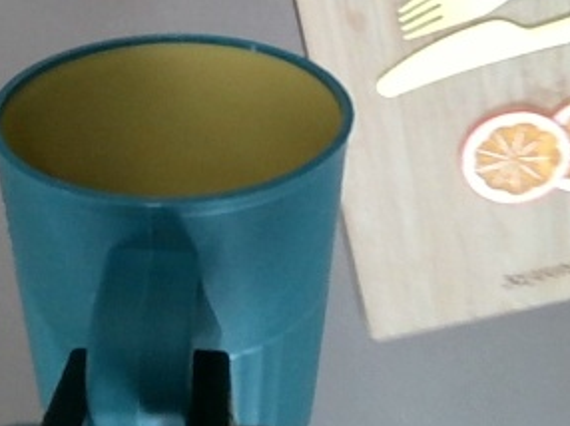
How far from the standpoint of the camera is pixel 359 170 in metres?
0.444

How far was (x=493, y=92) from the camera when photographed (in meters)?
0.427

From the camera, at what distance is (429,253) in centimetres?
47.9

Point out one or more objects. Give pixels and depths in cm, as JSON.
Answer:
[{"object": "cup", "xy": [172, 247], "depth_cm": 14.8}]

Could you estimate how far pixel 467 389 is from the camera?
54.8cm

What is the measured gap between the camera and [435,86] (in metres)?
0.421

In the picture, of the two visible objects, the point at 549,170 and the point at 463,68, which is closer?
the point at 463,68

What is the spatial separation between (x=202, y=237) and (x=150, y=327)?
0.85 inches

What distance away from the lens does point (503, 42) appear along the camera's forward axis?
41.0cm

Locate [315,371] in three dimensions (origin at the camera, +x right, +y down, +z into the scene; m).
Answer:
(0.007, 0.041, 0.210)

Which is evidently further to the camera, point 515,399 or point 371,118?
point 515,399

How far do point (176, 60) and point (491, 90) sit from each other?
0.263 meters

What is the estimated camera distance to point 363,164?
443 millimetres

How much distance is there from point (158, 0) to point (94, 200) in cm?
28.1

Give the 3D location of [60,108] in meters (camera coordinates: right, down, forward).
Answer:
(-0.059, -0.027, 0.196)

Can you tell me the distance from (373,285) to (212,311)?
338 millimetres

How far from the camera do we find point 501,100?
429mm
